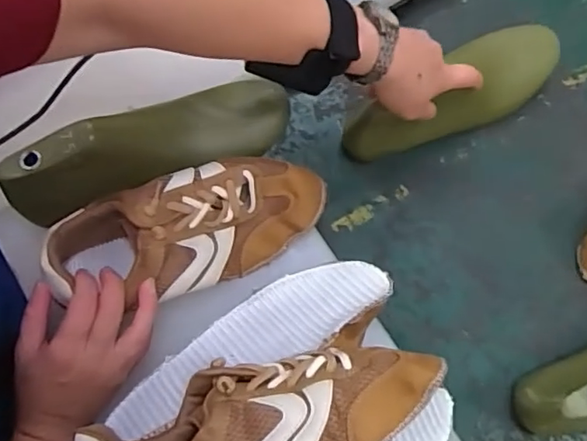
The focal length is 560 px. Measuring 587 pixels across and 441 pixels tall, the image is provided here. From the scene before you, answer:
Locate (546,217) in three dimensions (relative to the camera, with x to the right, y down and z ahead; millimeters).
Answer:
(258, -4, 566)

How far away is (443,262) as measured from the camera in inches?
21.52

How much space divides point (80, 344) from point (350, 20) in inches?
11.92

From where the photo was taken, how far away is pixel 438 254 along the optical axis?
549mm

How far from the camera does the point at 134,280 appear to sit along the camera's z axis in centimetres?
43.0

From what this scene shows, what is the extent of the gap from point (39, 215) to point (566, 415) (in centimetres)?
45.5

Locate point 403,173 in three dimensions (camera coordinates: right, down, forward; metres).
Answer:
(0.112, -0.048, 0.568)

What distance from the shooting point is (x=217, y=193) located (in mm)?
449

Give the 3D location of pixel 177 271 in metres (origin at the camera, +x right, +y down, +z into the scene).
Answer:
(-0.094, 0.041, 0.450)

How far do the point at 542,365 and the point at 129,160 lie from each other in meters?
0.42

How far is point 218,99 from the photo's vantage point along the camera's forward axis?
19.24 inches

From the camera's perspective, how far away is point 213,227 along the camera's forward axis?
1.498ft

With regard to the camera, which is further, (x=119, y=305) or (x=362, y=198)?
(x=362, y=198)

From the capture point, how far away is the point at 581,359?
0.49 m

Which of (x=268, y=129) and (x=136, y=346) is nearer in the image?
(x=136, y=346)

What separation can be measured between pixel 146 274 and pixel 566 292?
1.311ft

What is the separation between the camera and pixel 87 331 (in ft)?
1.33

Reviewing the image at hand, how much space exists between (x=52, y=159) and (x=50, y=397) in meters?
0.18

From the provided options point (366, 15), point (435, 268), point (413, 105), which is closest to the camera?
point (366, 15)

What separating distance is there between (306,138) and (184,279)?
0.675ft

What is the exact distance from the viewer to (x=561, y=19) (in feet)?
2.04

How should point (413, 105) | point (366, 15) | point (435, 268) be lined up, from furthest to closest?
point (435, 268) → point (413, 105) → point (366, 15)

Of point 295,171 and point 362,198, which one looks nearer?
point 295,171
